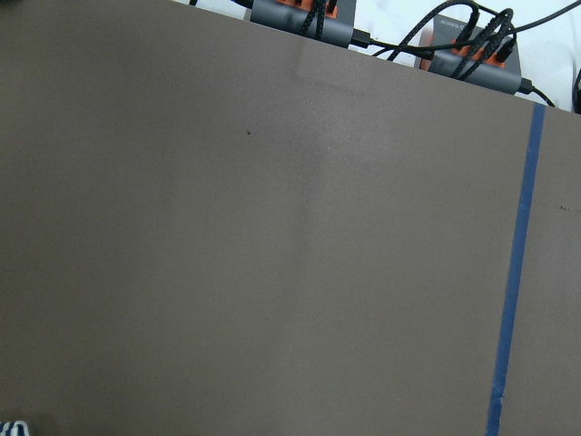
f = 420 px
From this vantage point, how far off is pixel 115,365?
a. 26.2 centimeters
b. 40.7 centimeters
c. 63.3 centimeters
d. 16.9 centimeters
a. 26.2 centimeters
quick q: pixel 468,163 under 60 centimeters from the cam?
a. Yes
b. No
a. Yes
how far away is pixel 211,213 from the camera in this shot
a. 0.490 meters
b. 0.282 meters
b. 0.282 meters
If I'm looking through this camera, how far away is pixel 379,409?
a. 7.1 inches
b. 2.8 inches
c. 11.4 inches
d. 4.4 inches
c. 11.4 inches
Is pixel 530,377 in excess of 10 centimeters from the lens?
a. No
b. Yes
b. Yes
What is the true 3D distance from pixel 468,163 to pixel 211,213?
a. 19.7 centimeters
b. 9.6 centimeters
a. 19.7 centimeters
